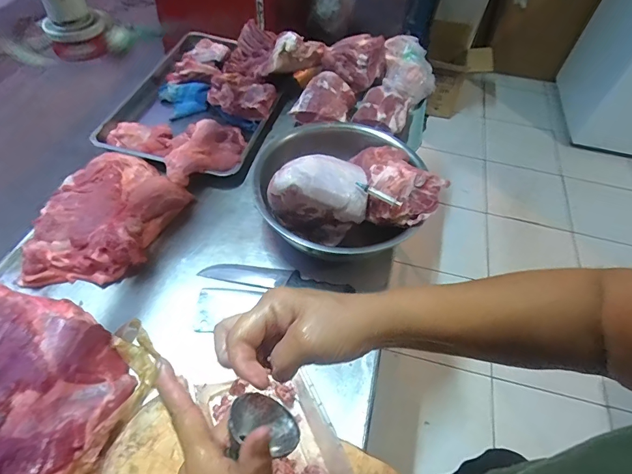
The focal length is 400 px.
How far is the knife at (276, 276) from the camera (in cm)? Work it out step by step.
Edge pixels: (197, 273), (353, 287)
Physical size parallel to the image plane ≈ 32.0 cm
Size in the image = √((353 − 197)² + (287 − 273)²) = 157 px
Distance from the camera = focal length × physical size / size in the image = 400 × 32.0 / 157 = 81.5 cm
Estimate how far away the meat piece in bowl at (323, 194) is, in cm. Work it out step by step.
Edge pixels: (266, 198), (368, 198)
Physical size parallel to the image plane ≈ 20.6 cm
Size in the image = 368 − 266 = 102 px
Distance from the camera = focal length × physical size / size in the image = 400 × 20.6 / 102 = 80.8 cm
